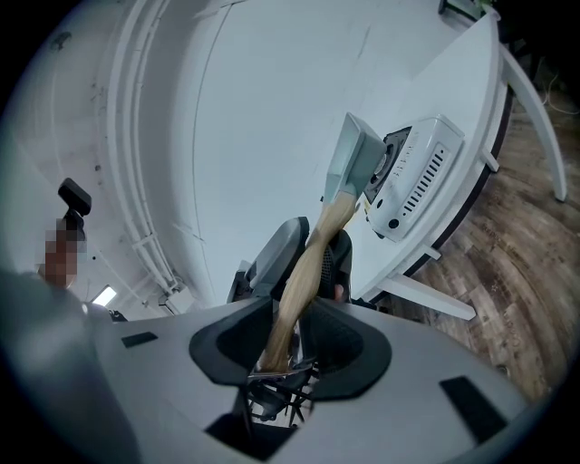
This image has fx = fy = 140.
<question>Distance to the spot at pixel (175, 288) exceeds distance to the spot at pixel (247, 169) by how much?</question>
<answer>About 153.2 cm.</answer>
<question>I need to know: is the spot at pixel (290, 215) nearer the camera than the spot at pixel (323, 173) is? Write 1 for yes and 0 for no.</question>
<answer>0</answer>
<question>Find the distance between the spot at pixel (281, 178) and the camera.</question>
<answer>Approximately 88.2 cm.</answer>
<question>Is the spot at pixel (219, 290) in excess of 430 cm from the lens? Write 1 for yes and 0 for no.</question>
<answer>0</answer>
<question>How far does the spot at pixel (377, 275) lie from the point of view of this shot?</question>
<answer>Approximately 31.0 cm.</answer>
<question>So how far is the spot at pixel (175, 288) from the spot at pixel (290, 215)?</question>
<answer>That's roughly 333.7 cm.</answer>
